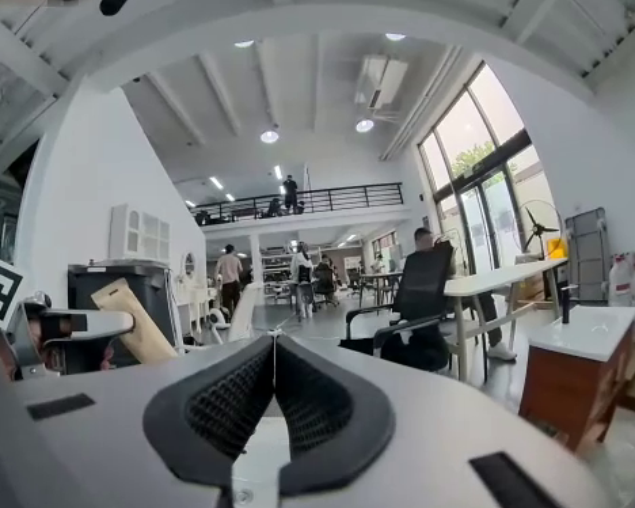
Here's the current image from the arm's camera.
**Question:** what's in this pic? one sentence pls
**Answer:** A wide-angle view from a gripper with black textured fingers, looking out over a bright, white two-level workspace with desks, chairs and several people.

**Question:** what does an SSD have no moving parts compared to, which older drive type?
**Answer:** A hard disk drive (HDD)

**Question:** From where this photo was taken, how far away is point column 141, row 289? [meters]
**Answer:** 0.89

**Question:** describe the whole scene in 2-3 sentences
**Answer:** A gripper with two dark ribbed fingers fills the bottom of the frame, facing a high-ceilinged white room with ceiling lights and tall windows on the right. Someone sits in a black office chair by a pale table, and other people are standing further back. A mezzanine with a dark railing runs across the back, with a person in dark clothes up there.

